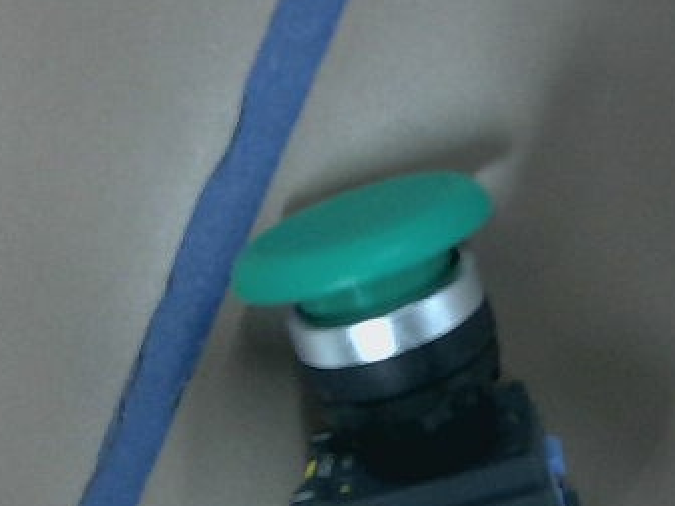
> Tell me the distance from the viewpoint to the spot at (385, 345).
124 mm
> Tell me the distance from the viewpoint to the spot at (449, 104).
148 mm
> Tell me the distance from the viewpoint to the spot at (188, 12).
150 mm
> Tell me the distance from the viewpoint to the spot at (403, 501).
131 mm
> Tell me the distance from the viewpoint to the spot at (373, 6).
146 mm
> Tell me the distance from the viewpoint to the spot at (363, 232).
123 mm
